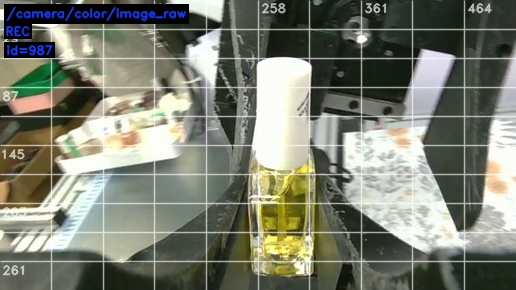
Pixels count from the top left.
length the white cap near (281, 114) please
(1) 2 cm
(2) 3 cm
(2)

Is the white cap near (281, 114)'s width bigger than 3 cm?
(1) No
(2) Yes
(1)

